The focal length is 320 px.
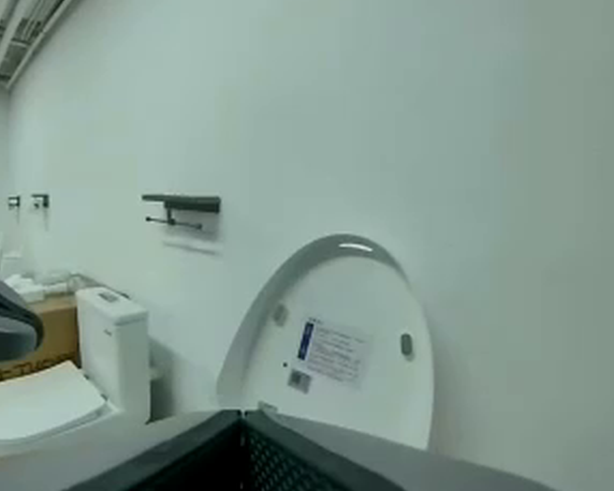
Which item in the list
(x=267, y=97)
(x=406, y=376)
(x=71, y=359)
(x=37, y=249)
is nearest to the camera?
(x=406, y=376)

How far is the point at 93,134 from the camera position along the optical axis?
56.18 inches

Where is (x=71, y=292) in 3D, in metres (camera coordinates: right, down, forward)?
(-1.067, 0.218, 1.235)

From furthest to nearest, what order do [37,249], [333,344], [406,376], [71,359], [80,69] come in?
1. [37,249]
2. [80,69]
3. [71,359]
4. [333,344]
5. [406,376]

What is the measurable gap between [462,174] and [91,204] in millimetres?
1659

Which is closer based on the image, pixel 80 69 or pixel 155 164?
pixel 155 164

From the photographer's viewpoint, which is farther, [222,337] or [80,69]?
[80,69]

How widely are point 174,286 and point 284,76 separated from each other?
779 millimetres

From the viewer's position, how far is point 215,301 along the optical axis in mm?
975

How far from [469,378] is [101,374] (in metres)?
1.102

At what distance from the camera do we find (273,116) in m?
0.831

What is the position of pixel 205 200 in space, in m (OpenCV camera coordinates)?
(-0.294, -0.134, 0.908)

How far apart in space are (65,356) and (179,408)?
511 millimetres

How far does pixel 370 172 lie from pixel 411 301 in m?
0.286

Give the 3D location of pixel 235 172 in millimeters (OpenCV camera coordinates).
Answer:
(-204, -213, 911)

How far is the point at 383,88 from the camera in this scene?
678 mm

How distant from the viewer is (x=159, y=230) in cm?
112.3

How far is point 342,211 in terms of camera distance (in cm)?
74.4

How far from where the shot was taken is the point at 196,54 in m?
0.983

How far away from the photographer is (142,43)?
1162mm

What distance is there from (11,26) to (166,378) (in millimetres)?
3052

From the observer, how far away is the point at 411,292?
59.6cm

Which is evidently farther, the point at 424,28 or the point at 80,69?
the point at 80,69
